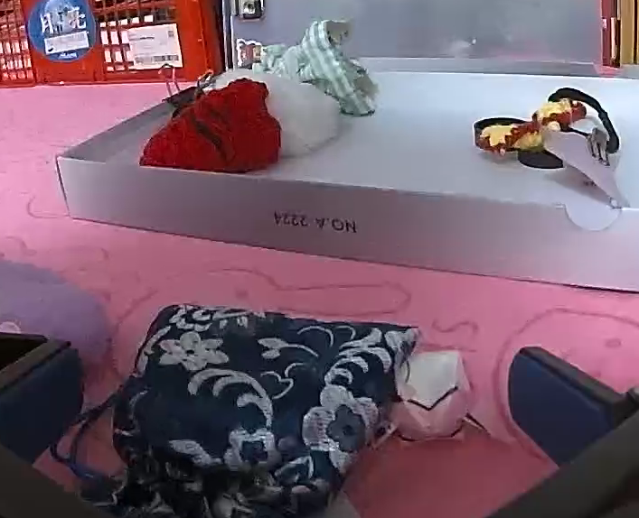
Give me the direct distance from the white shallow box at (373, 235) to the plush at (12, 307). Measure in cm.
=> around 13.8 centimeters
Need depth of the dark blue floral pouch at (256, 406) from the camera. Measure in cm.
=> around 15.4 centimeters
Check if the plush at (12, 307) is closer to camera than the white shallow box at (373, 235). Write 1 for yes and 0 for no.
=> 1
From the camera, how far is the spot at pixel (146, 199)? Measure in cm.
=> around 31.0 centimeters
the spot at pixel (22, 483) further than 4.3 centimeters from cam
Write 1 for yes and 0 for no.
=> 1
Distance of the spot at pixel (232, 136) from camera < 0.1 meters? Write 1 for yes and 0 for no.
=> 0
